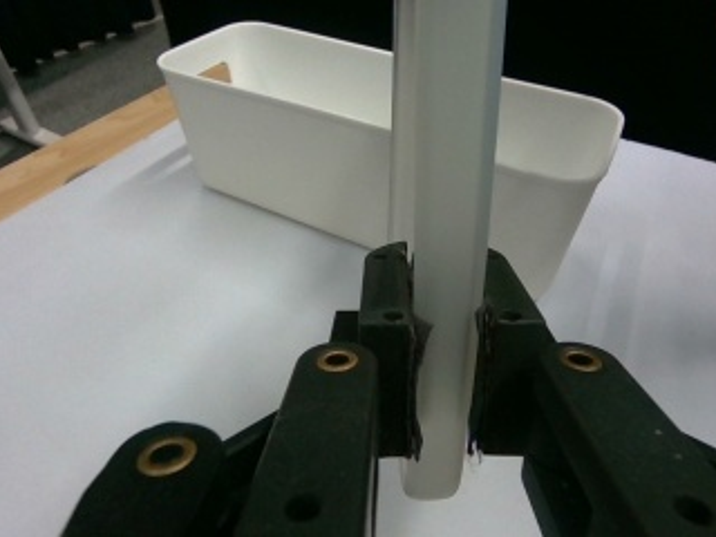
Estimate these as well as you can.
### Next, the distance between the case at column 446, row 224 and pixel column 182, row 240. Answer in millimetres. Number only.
293

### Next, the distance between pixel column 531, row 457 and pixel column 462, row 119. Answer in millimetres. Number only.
53

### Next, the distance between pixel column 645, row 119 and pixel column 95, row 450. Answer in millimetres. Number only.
847

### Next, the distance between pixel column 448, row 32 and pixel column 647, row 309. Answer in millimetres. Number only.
288

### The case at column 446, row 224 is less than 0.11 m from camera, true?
yes

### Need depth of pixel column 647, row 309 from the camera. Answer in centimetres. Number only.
28.9

